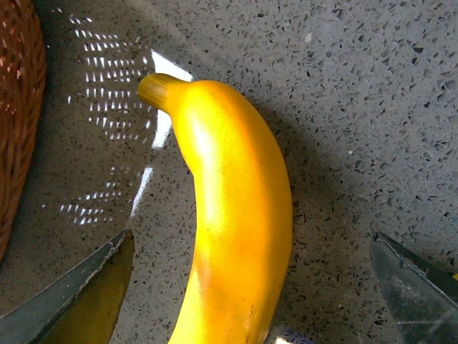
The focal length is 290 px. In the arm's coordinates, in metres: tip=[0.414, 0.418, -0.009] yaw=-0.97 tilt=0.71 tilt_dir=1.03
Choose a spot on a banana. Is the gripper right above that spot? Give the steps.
Banana: pixel (230, 150)
Spot straight below the gripper: (251, 239)
Offset right in the picture ~ -0.007 m
Offset up in the picture ~ 0.031 m
Picture right, in the arm's axes = (cos(yaw), sin(yaw)) = (cos(-0.97), sin(-0.97)) = (0.565, -0.825)
Picture up, in the arm's axes = (-sin(yaw), cos(yaw)) = (0.825, 0.565)
Move = offset right * picture right + offset up * picture up = -0.007 * (0.565, -0.825) + 0.031 * (0.825, 0.565) = (0.022, 0.023) m
New position = tip + move = (0.414, 0.418) + (0.022, 0.023) = (0.436, 0.441) m
Distance to move = sqrt(0.022**2 + 0.023**2) = 0.032 m
Lined up (within 0.02 m)? 0.032 >= 0.02, so no
